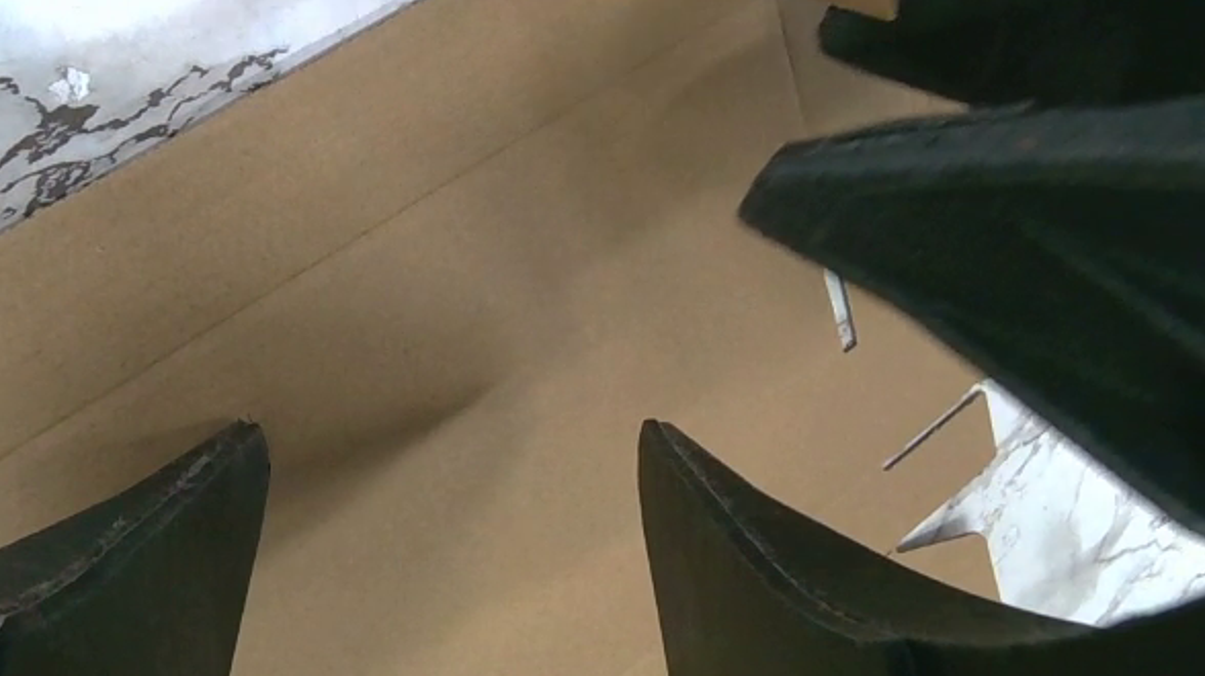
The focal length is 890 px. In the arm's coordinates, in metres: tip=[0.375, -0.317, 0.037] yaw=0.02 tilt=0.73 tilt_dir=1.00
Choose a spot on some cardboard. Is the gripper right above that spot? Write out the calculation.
Cardboard: pixel (427, 265)
Going straight down, the gripper lands at: (407, 404)
Offset right in the picture ≈ 0.004 m
Offset up in the picture ≈ 0.026 m
Picture right, in the arm's axes = (cos(yaw), sin(yaw)) = (cos(0.02), sin(0.02)) = (1.000, 0.020)
Picture up, in the arm's axes = (-sin(yaw), cos(yaw)) = (-0.020, 1.000)
Move = offset right × picture right + offset up × picture up = 0.004 × (1.000, 0.020) + 0.026 × (-0.020, 1.000) = (0.003, 0.026) m
Target = tip + move = (0.375, -0.317) + (0.003, 0.026) = (0.378, -0.291) m
Distance to move = √(0.003² + 0.026²) = 0.026 m
Lined up (within 0.02 m)? 0.026 ≥ 0.02, so no
